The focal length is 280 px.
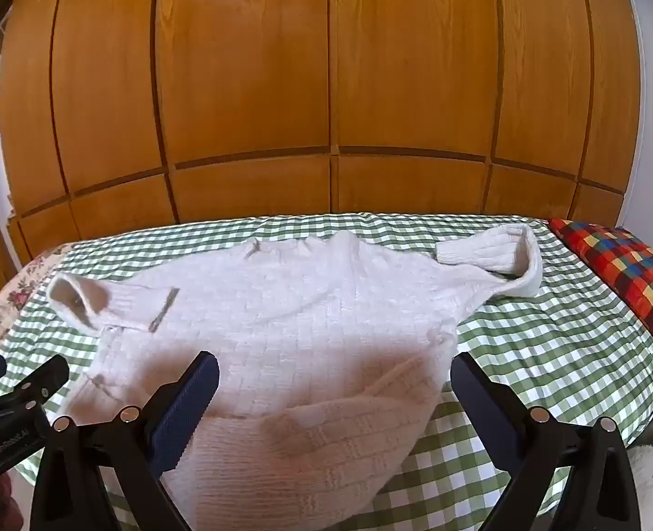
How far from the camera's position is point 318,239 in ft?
1.563

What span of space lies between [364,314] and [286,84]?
0.478 metres

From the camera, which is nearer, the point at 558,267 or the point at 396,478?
the point at 396,478

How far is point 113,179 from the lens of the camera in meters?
0.565

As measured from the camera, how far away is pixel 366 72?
0.488 m

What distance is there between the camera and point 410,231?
53.5 cm

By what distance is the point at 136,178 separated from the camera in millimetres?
577

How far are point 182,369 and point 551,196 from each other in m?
0.978

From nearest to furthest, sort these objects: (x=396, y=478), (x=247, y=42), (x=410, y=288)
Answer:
(x=396, y=478), (x=410, y=288), (x=247, y=42)

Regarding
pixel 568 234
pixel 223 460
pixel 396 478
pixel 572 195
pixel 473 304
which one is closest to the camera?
pixel 223 460

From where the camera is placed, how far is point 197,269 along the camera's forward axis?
17.08 inches

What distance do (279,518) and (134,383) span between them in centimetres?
23.0

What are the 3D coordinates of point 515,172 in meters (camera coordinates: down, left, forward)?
(-0.255, -0.503, 0.612)

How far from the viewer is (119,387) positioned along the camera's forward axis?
0.788 feet

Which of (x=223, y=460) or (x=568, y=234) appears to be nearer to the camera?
(x=223, y=460)

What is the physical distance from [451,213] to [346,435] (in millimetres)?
647

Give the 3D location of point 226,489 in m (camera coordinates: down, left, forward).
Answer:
(0.147, 0.068, 0.136)

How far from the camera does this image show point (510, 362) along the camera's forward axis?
0.266 m

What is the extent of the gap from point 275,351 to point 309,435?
5.33 inches

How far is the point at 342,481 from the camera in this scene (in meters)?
0.146

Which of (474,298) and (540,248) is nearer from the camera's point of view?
(474,298)

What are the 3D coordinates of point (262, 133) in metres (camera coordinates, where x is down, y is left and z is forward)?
(-0.285, 0.139, 0.556)

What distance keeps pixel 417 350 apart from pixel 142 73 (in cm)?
76.0
